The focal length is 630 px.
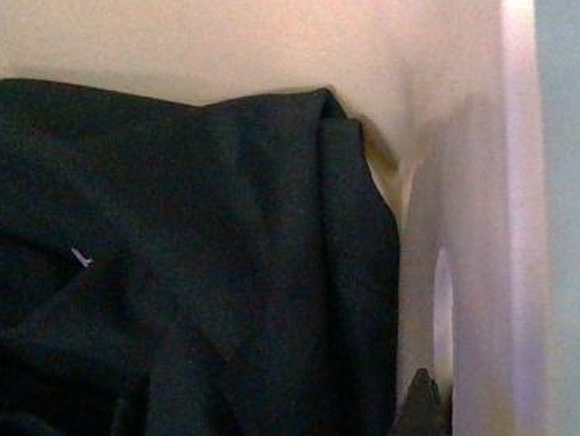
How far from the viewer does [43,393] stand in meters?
0.223

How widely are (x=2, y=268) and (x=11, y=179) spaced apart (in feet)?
0.104

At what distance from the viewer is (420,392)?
8.6cm

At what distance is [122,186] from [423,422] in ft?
0.483

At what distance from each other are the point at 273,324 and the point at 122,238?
0.059 metres

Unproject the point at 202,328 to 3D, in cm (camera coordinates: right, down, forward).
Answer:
(-2.5, 3.3, 18.9)

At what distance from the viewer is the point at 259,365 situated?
7.05 inches

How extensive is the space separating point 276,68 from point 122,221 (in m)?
0.070

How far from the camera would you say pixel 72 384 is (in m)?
0.222

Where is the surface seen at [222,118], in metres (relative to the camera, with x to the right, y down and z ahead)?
(-0.021, -0.032, 0.211)

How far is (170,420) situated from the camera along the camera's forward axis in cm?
19.0

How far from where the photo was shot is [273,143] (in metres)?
0.205

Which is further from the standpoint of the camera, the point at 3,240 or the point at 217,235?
the point at 3,240

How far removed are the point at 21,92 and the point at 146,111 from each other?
4.4 cm

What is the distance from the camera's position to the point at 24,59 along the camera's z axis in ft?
0.794

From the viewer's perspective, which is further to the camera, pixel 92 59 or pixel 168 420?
pixel 92 59

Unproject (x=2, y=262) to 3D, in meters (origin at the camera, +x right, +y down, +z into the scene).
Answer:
(-0.101, 0.016, 0.237)

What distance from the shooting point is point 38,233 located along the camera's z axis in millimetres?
236

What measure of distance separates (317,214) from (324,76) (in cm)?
4.7

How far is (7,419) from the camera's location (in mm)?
205
